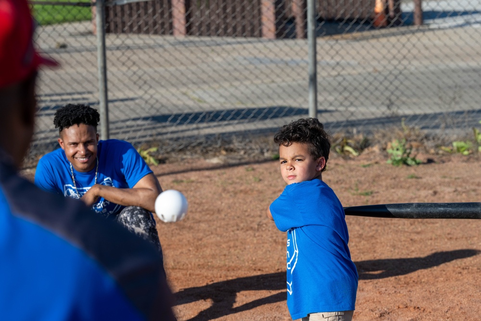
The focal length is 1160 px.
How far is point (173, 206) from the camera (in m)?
5.273
